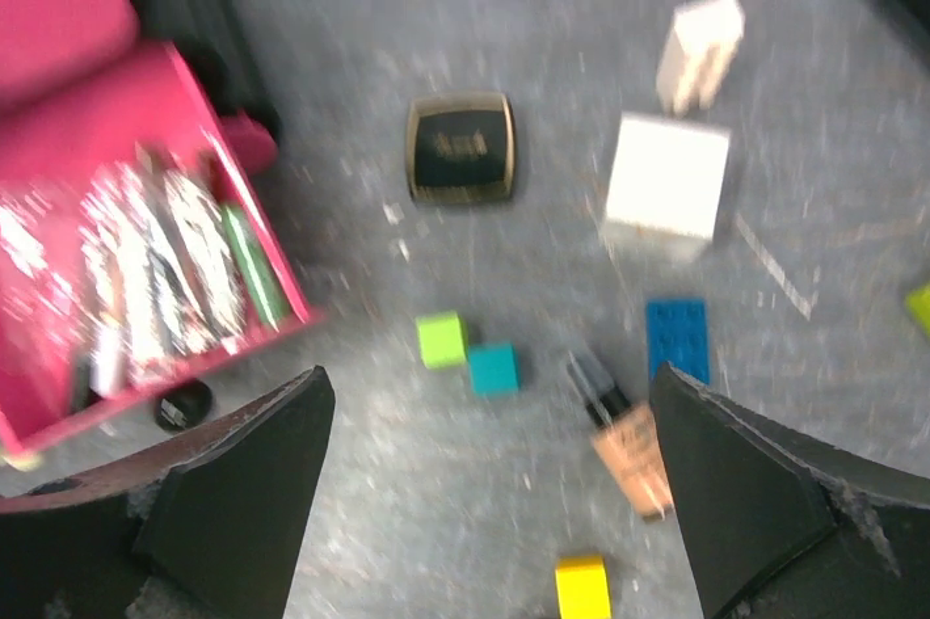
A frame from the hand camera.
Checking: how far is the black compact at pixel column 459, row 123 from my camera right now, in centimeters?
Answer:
I'd estimate 34.4 cm.
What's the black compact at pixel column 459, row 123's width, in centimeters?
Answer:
Close to 6.6 cm.
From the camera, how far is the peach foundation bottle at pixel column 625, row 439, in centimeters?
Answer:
The depth is 28.8 cm.
